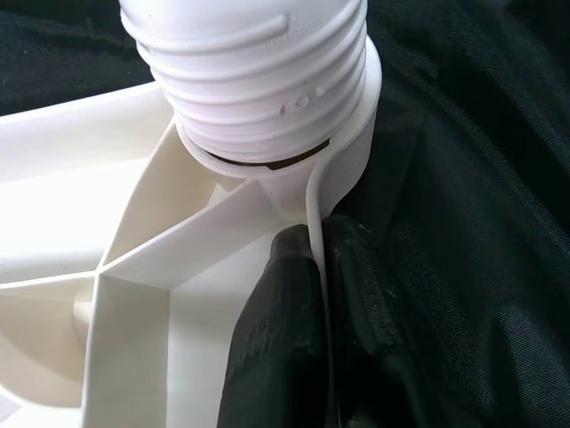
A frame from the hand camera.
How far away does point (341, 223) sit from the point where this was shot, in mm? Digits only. 84
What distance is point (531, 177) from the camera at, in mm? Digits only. 109
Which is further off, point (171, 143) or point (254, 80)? point (171, 143)
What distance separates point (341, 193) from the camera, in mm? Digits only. 113
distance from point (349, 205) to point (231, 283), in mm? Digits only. 47
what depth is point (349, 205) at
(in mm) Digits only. 118
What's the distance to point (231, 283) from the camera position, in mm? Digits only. 121
